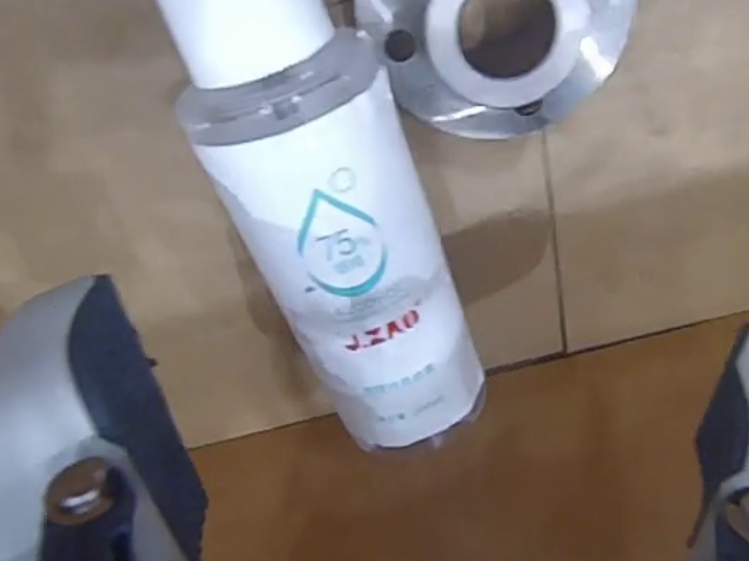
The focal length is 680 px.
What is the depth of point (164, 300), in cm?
17.5
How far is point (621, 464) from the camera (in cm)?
17.3
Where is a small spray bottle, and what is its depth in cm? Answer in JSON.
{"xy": [290, 119], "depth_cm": 12.0}
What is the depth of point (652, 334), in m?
0.204
